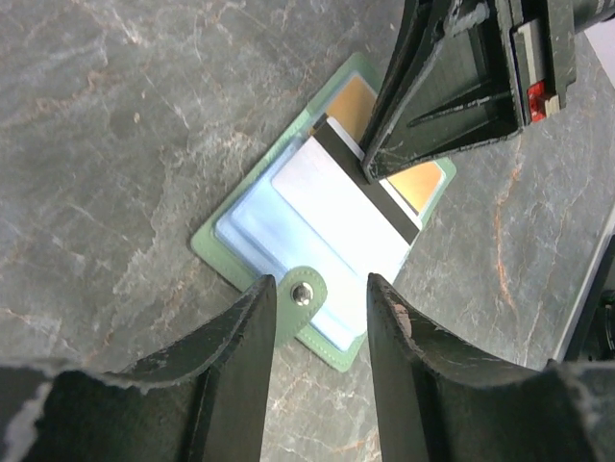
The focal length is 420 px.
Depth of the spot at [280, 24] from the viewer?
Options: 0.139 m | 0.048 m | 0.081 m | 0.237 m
0.237 m

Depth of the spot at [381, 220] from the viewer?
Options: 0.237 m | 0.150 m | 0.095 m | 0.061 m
0.237 m

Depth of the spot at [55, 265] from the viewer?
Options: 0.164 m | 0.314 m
0.164 m

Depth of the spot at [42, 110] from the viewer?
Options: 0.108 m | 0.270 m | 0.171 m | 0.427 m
0.171 m

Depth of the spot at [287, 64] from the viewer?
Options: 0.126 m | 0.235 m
0.235 m

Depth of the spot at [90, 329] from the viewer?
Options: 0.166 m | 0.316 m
0.166 m

